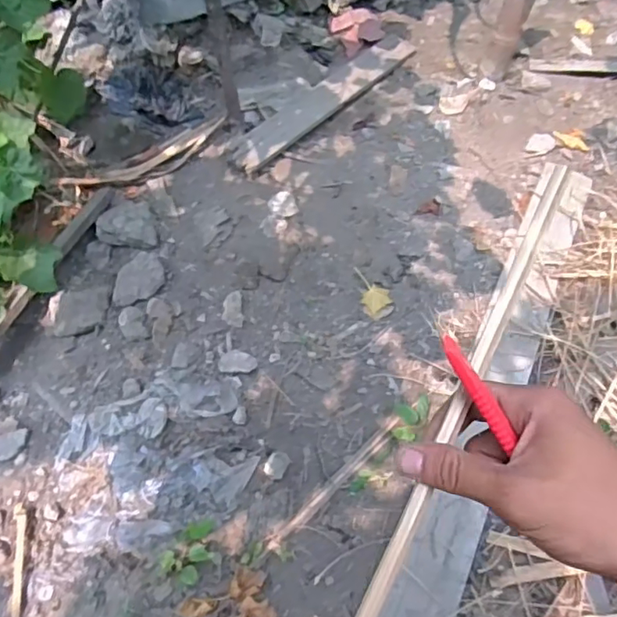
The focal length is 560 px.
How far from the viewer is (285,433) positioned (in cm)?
94.7

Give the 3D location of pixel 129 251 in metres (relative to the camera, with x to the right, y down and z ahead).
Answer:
(-0.361, -0.114, 1.130)

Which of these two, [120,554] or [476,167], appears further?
[476,167]

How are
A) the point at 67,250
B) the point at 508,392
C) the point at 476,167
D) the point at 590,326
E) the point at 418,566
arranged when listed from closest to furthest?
the point at 508,392
the point at 418,566
the point at 590,326
the point at 67,250
the point at 476,167

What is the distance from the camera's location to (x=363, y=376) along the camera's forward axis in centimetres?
102.1

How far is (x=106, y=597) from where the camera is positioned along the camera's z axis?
805 mm

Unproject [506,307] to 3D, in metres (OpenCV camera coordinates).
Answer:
(0.116, -0.001, 0.329)

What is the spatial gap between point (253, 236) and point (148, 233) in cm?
21.3

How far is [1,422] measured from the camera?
0.99 meters

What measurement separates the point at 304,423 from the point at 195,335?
0.894 ft

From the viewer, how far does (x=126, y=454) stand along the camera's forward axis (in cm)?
94.3

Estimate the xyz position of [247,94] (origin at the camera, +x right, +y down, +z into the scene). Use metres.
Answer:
(-0.140, -0.488, 1.276)

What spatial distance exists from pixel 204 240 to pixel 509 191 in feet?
2.18

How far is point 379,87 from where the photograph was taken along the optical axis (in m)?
1.34

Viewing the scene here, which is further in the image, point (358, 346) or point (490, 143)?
point (490, 143)

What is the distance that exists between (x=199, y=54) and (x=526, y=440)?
131.1 cm

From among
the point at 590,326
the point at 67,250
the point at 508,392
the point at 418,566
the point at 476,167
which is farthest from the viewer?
the point at 476,167

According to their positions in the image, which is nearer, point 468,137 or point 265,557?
point 265,557

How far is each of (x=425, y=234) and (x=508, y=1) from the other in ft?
1.82

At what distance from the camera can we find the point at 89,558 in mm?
852

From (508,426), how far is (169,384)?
0.80 m

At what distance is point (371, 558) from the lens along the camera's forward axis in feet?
2.69

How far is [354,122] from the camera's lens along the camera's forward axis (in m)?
1.30
